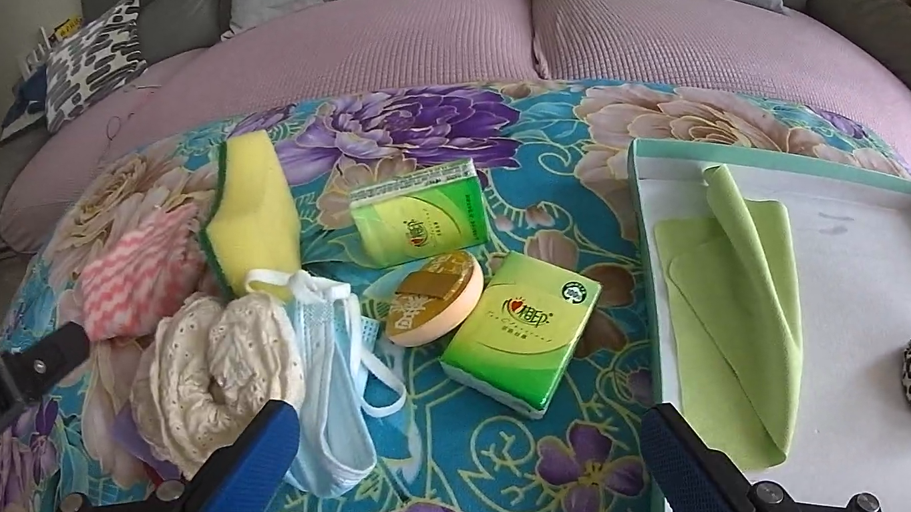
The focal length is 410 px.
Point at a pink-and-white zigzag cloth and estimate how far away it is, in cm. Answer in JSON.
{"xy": [131, 280], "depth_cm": 21.5}
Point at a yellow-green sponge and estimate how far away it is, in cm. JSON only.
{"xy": [255, 213], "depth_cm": 15.5}
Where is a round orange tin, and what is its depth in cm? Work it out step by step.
Pixel: (435, 297)
Edge pixels: (384, 333), (479, 268)
Size in the image = sqrt((479 - 384)^2 + (333 - 268)^2) = 115 px
True size: about 5.1 cm
Distance = focal length * true size / size in the image = 410 * 5.1 / 115 = 18.2 cm
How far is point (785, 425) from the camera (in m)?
0.127
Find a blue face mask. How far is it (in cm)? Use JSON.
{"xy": [332, 380], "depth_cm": 14.4}
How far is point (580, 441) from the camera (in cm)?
15.6
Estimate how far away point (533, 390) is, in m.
0.153
